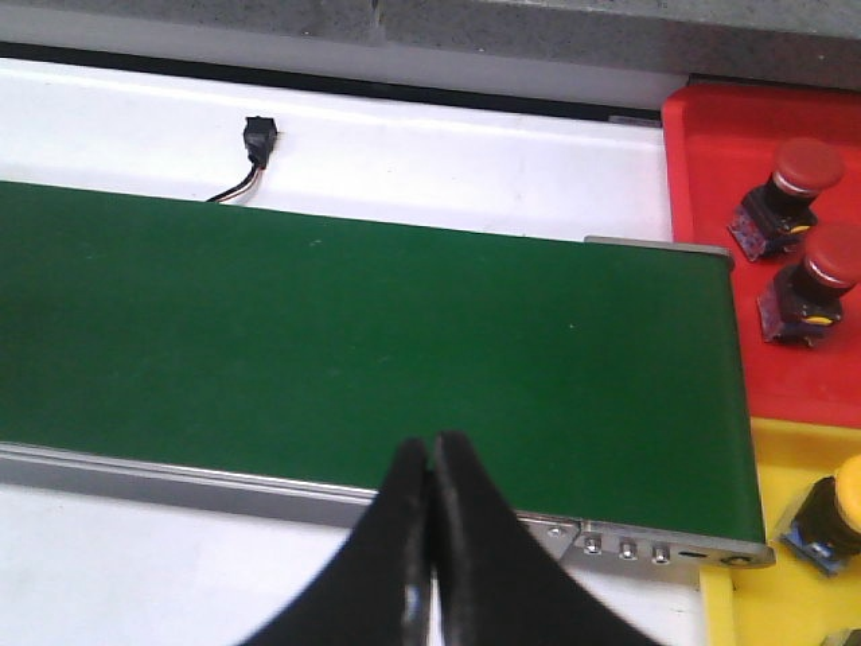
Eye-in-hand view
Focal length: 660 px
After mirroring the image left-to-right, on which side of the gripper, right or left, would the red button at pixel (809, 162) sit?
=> left
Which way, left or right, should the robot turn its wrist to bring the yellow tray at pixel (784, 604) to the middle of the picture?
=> right
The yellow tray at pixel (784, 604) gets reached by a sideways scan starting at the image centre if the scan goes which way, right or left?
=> right
